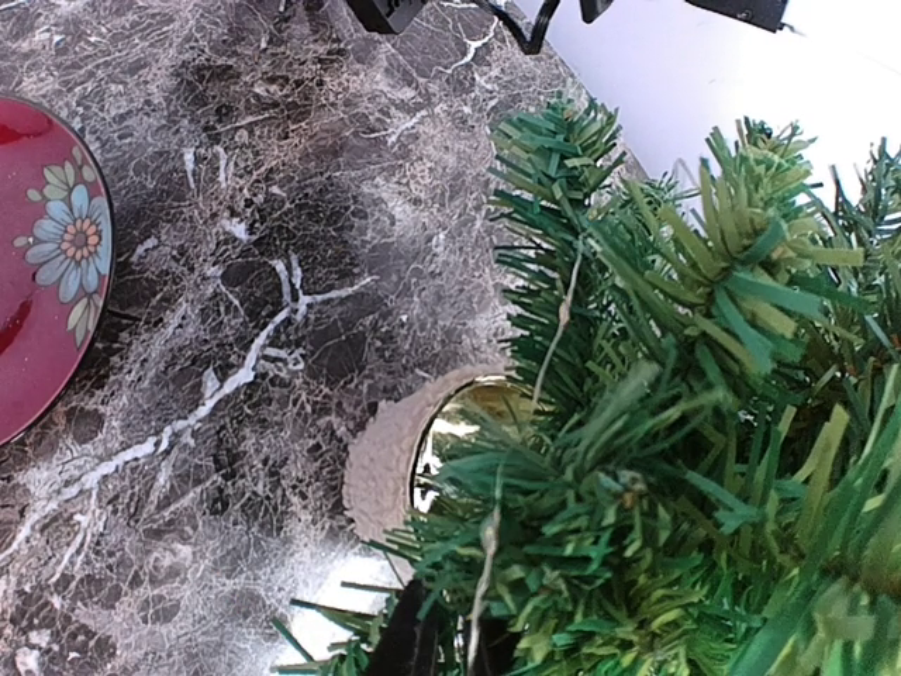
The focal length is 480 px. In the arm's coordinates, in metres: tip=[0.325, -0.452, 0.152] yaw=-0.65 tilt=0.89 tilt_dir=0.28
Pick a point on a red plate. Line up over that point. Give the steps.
Red plate: pixel (54, 200)
Where the gripper would land: (450, 595)
Gap right in the picture ≈ -0.115 m
Gap up in the picture ≈ 0.128 m
Picture right, in the arm's axes = (cos(yaw), sin(yaw)) = (cos(-0.65), sin(-0.65)) = (0.796, -0.605)
Picture up, in the arm's axes = (-sin(yaw), cos(yaw)) = (0.605, 0.796)
Move = gap right * picture right + gap up * picture up = -0.115 * (0.796, -0.605) + 0.128 * (0.605, 0.796) = (-0.014, 0.171) m
New position = tip + move = (0.325, -0.452) + (-0.014, 0.171) = (0.311, -0.281) m
Distance to move = sqrt((-0.014)^2 + 0.171^2) = 0.172 m
Lined up to begin with (within 0.02 m)? 0.172 >= 0.02, so no
